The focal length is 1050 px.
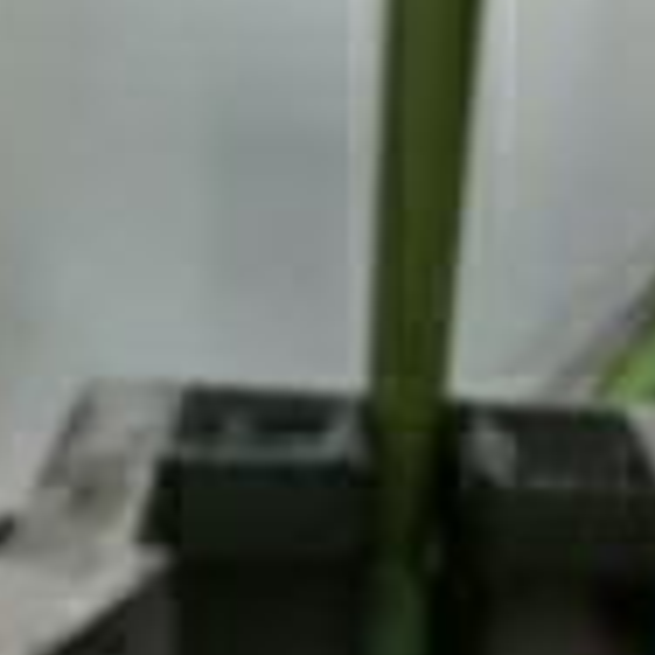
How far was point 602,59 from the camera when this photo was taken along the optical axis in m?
0.26

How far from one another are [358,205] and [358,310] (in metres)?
0.03

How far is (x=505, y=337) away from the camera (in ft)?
0.94

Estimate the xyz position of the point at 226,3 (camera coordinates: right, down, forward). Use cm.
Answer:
(-2.5, -7.9, 26.0)

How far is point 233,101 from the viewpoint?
0.27 meters

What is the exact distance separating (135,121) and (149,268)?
0.126 ft

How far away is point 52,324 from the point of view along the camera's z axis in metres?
0.29

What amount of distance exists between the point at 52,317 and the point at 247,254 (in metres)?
0.06

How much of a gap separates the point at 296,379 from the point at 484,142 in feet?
0.27

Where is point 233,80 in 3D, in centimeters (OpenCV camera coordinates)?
(-2.4, -6.2, 26.6)

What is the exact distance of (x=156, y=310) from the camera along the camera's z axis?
0.29m

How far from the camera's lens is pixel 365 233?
0.913 ft

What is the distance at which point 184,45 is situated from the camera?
0.26 metres

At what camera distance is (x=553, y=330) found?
0.937ft

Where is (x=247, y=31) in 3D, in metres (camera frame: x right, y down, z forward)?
(-0.020, -0.073, 0.262)

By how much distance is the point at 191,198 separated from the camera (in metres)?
0.28

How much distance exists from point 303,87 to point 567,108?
0.222ft

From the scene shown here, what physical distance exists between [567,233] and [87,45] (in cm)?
13.1
